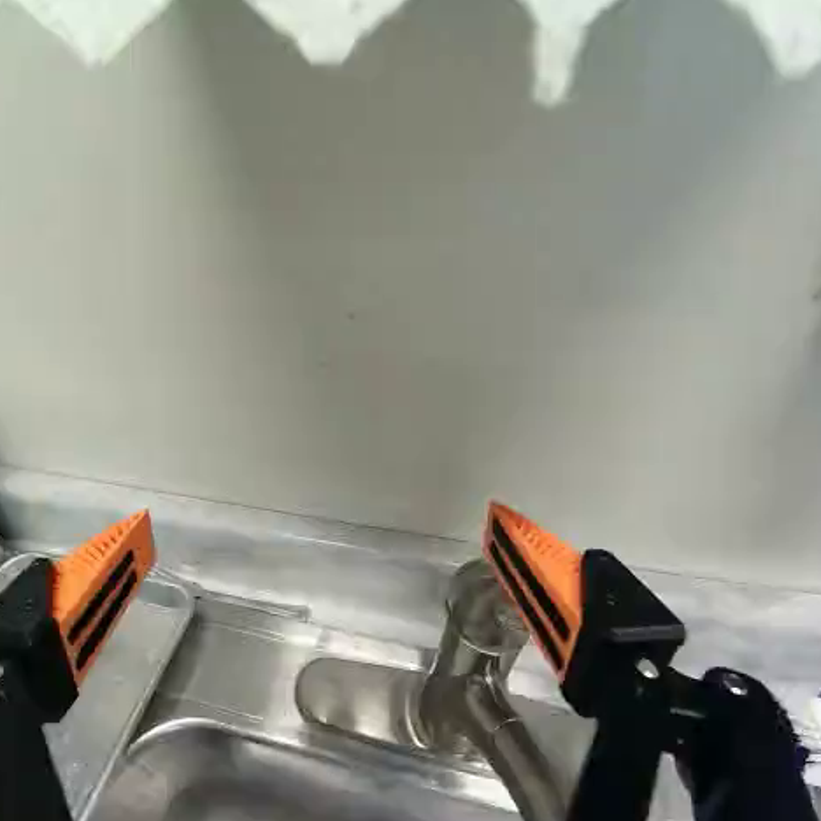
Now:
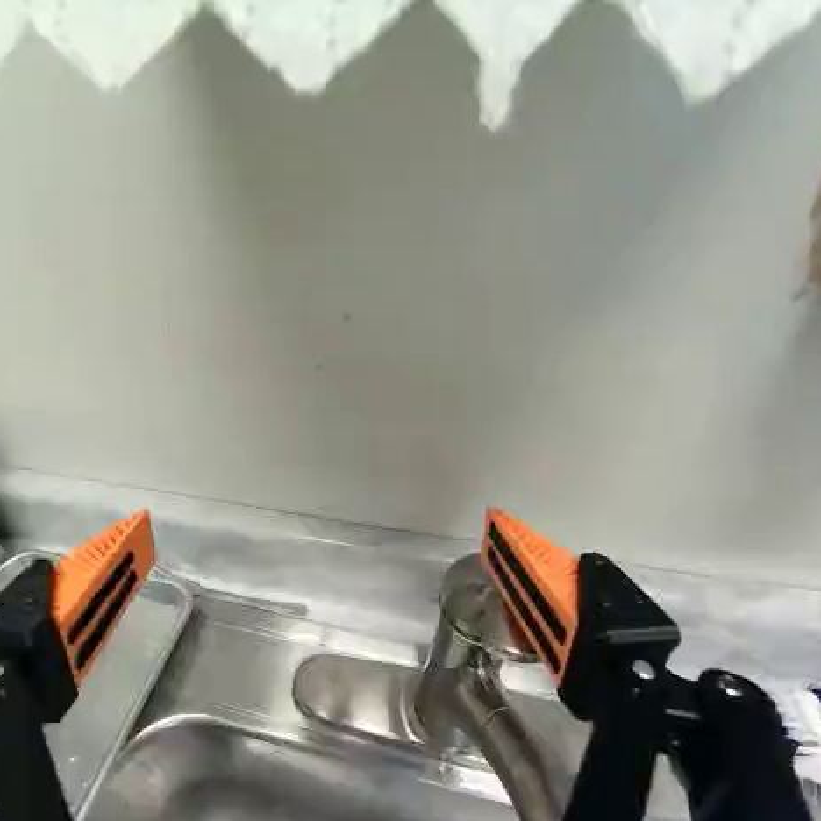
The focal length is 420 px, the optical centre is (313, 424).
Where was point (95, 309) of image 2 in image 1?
[95, 307]
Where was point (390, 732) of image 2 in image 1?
[393, 737]
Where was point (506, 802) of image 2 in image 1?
[511, 810]
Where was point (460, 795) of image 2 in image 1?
[464, 802]
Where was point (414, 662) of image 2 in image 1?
[419, 666]
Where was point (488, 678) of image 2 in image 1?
[496, 687]
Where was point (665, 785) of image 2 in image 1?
[670, 785]
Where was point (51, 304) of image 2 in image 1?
[50, 302]
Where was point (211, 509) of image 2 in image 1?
[212, 510]
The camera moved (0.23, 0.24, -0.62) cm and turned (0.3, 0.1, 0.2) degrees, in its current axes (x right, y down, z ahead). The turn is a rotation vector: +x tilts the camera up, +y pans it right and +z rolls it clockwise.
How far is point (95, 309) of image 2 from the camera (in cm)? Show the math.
Match in image 1: (95, 307)
Lens distortion: small
Without the rotation = (95, 307) rotated by (-0.3, -0.1, -0.2) degrees = (94, 310)
Parallax in x = 94 - 95 = -1 px, too small to triangulate
Depth by eye ≈ 32.5 cm
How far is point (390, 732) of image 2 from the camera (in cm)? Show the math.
Match in image 1: (393, 737)
Lens distortion: small
Without the rotation = (393, 737) rotated by (-0.3, -0.1, -0.2) degrees = (394, 740)
Parallax in y = 740 - 732 = 8 px, too small to triangulate
Depth by eye ≈ 33.6 cm
